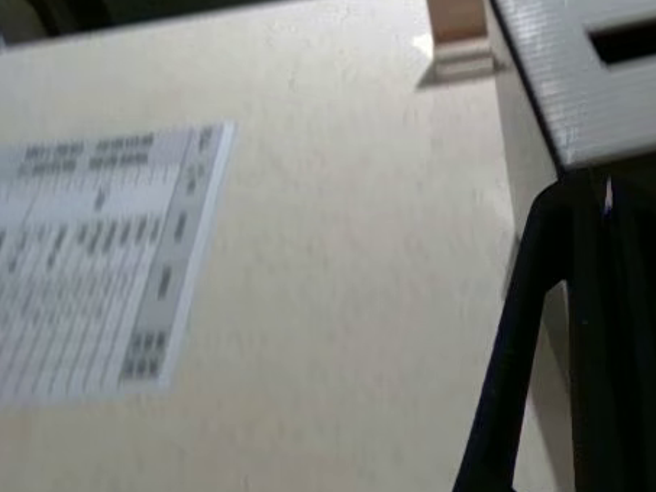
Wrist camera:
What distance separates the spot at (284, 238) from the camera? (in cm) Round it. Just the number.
53
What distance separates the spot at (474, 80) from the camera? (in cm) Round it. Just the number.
60
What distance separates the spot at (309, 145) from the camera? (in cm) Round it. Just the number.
59
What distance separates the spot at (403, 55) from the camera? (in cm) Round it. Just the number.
63
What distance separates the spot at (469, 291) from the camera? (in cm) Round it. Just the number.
48
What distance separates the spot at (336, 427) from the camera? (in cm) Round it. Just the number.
44
